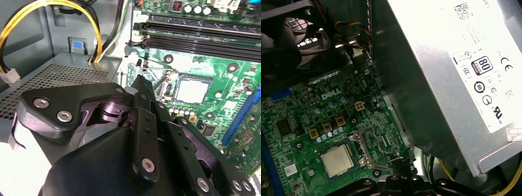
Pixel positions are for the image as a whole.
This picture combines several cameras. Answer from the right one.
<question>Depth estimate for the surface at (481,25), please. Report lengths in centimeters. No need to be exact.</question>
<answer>10</answer>
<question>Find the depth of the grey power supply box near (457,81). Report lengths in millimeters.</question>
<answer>90</answer>
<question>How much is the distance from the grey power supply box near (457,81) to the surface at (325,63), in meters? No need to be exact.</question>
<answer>0.13</answer>
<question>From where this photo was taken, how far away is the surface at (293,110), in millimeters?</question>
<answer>212</answer>
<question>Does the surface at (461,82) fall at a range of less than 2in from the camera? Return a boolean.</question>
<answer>false</answer>
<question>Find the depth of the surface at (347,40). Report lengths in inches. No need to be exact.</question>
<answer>8</answer>
